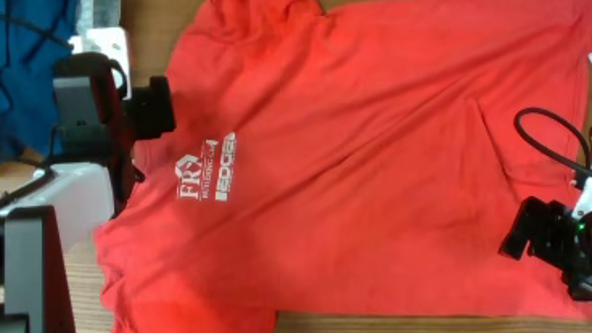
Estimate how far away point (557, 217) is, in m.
0.747
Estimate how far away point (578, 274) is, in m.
0.734
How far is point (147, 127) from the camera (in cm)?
86.4
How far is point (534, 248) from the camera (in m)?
0.731
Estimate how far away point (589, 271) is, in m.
0.723
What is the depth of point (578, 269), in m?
0.730
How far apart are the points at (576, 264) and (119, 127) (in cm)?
49.4
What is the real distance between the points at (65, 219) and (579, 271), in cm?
48.5
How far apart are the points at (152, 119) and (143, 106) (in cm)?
1.8
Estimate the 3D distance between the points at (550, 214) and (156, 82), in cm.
47.0
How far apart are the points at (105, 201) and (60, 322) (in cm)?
19.4
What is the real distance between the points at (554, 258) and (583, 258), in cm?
3.2
